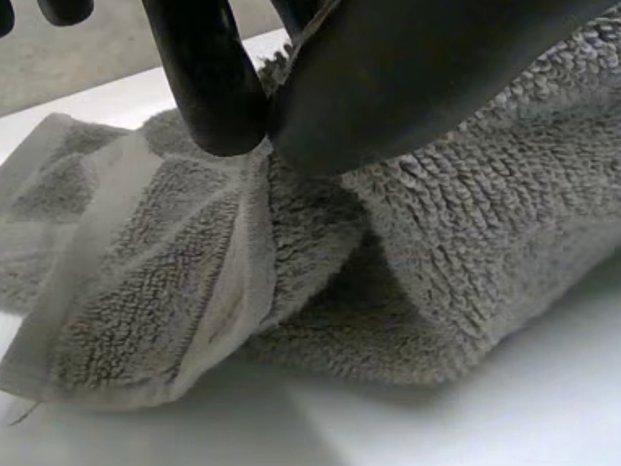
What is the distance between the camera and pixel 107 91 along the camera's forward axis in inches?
25.09

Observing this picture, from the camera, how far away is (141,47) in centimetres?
67.2

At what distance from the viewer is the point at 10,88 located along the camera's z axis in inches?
24.26

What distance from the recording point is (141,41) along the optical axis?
2.199 ft

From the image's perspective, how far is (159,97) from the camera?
0.595 meters

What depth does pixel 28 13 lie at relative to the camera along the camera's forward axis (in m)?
0.601
